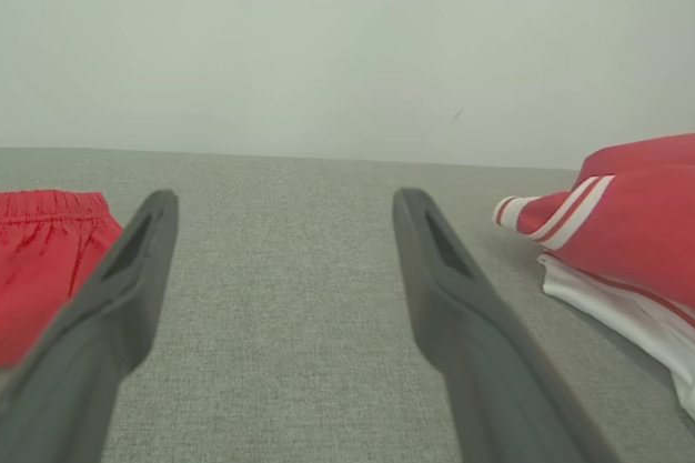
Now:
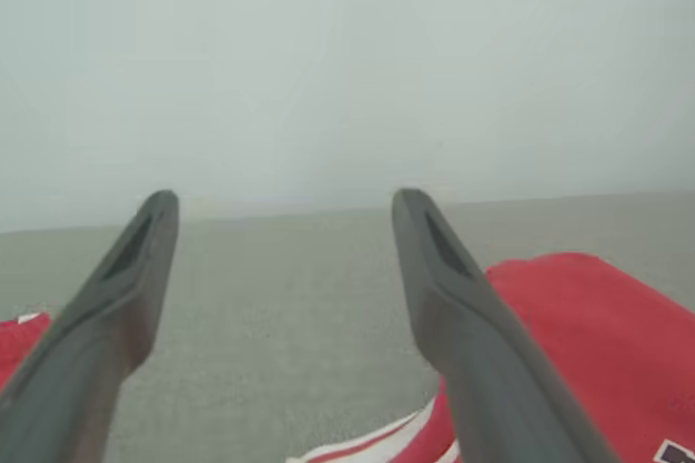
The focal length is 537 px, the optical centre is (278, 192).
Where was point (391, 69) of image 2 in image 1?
[423, 32]
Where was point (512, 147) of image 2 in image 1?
[530, 120]
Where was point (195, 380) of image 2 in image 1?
[230, 266]
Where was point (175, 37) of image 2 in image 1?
out of view
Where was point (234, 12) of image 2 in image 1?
out of view
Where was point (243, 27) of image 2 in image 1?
out of view
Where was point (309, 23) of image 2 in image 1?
out of view
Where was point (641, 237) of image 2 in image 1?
hidden
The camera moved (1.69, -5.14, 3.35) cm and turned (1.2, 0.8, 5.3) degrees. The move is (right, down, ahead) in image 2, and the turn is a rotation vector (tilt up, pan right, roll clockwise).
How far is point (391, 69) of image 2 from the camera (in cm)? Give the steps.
Match in image 1: (423, 32)
Lens distortion: small
Without the rotation = (423, 32) rotated by (-1.2, -0.8, -5.3) degrees = (399, 32)
Parallax in y = 32 - 69 = -37 px
Pixels from centre = 32 - 192 = -160 px
Depth = (focal length * move down - pixels from centre * move ahead) / parallax = (537 * (-5.14) - (-160) * 3.35) / (-37) = (-2760.18 - (-536)) / (-37) = -2224.18 / (-37) = 60.1 cm
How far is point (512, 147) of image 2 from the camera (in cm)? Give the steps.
Match in image 1: (530, 120)
Lens distortion: small
Without the rotation = (530, 120) rotated by (-1.2, -0.8, -5.3) degrees = (513, 109)
Parallax in y = 109 - 147 = -38 px
Pixels from centre = 109 - 192 = -83 px
Depth = (focal length * move down - pixels from centre * move ahead) / parallax = (537 * (-5.14) - (-83) * 3.35) / (-38) = (-2760.18 - (-278.05)) / (-38) = -2482.13 / (-38) = 65.3 cm
